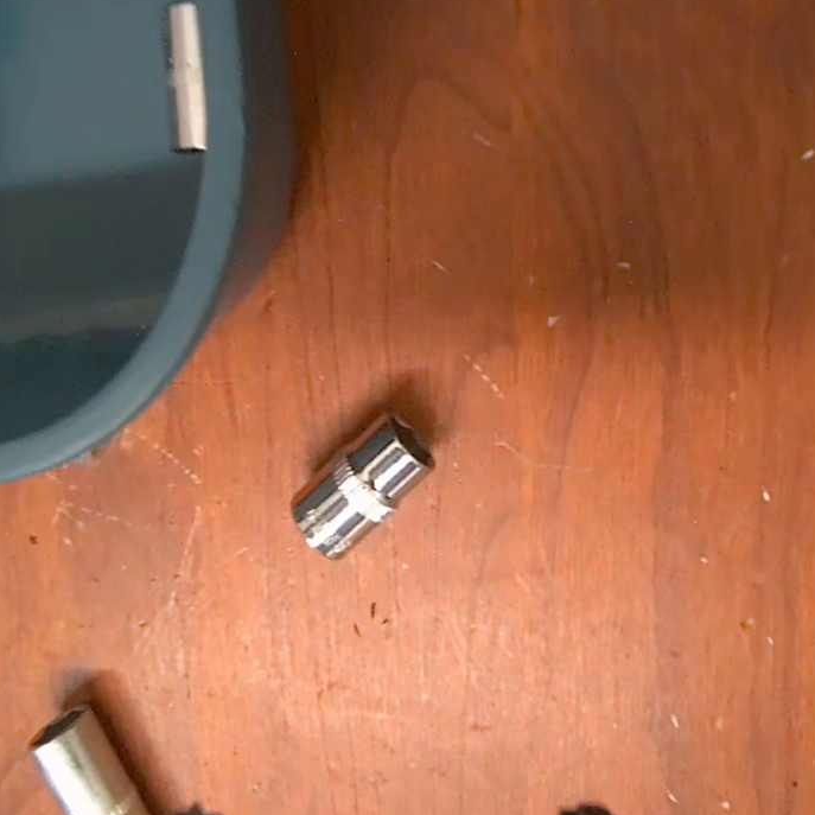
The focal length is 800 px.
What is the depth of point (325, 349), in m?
0.173
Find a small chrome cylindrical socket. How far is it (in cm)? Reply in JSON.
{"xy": [381, 465], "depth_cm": 16.1}
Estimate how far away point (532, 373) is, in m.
0.167
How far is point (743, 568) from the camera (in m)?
0.169
